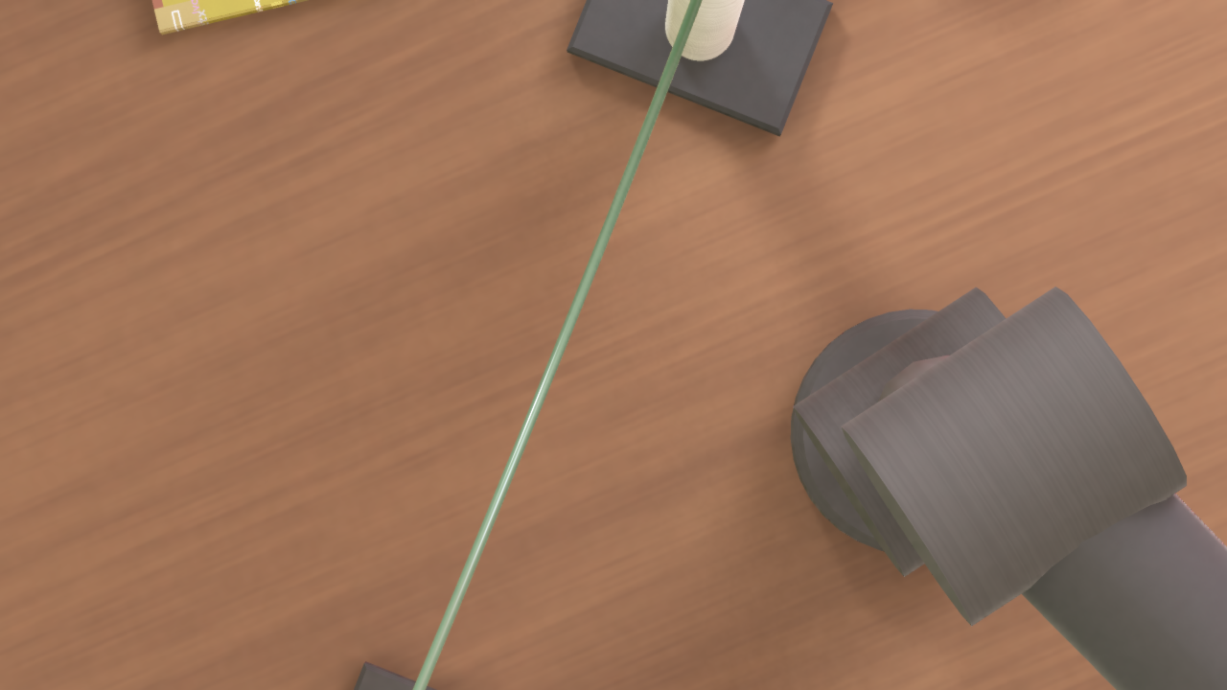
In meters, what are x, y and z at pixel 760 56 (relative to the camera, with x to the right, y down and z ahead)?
(0.062, -0.122, 1.780)

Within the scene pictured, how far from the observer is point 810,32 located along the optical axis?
5.840ft

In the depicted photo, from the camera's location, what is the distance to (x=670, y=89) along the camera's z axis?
1781 mm

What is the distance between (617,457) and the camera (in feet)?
5.876

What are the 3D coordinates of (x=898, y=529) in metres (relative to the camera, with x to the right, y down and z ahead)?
(0.108, 0.070, 1.601)

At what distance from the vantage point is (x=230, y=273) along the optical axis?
5.882ft

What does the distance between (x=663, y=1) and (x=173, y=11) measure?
0.207 m

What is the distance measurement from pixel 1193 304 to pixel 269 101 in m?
0.401

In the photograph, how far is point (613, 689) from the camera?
1.789m

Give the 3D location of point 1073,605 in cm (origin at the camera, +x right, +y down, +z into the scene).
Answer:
(15.1, 8.6, 139.1)

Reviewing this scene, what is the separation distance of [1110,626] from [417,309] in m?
0.482

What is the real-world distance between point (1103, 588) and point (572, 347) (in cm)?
45.1

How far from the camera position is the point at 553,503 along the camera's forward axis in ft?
5.875

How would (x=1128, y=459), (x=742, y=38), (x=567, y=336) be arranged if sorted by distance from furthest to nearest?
(x=742, y=38)
(x=567, y=336)
(x=1128, y=459)

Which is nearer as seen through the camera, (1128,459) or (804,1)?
(1128,459)

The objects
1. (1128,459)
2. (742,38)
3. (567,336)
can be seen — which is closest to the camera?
(1128,459)

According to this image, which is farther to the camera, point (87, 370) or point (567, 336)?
point (87, 370)

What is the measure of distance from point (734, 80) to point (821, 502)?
0.182 metres

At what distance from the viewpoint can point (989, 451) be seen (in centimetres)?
135.7

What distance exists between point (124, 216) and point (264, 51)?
0.301 ft

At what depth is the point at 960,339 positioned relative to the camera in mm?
1607

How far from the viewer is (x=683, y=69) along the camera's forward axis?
1780 millimetres
